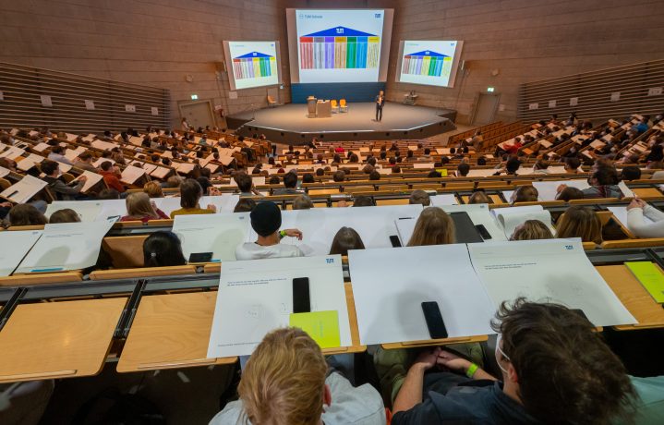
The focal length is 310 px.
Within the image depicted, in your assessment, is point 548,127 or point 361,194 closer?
point 361,194

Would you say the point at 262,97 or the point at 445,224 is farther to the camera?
the point at 262,97

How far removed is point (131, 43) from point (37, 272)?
12.1 m

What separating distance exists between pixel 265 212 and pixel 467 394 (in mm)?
1485

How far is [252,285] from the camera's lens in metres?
1.65

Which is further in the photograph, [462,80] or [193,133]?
[462,80]

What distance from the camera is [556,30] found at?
11445 millimetres

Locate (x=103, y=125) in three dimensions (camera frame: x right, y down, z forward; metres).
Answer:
(-7.87, -3.01, 10.80)

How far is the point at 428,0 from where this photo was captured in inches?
577

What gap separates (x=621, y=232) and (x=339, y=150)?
860cm

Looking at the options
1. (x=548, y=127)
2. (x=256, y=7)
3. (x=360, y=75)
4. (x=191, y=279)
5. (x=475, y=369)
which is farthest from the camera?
(x=360, y=75)

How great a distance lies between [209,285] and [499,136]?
12.6 metres

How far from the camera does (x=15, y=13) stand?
8.67 meters

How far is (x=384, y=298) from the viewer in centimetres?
161

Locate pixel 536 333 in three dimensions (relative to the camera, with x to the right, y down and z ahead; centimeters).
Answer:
(62, 37, 95)

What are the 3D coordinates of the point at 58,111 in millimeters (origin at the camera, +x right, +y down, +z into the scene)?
(-8466, -3132, 9703)

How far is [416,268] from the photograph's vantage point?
1723 millimetres

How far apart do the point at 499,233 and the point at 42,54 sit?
12950 mm

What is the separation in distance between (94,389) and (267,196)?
8.25 feet

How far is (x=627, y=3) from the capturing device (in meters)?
9.86

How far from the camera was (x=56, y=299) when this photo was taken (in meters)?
1.78

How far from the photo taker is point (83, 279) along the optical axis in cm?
190

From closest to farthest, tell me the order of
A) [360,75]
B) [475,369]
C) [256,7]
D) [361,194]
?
1. [475,369]
2. [361,194]
3. [256,7]
4. [360,75]
